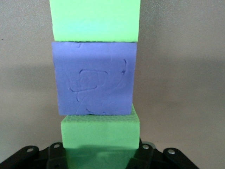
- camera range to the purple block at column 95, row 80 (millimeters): 100
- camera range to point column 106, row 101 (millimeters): 106
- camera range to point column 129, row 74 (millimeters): 99
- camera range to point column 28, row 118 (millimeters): 185
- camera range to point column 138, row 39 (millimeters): 150
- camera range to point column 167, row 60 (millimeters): 156
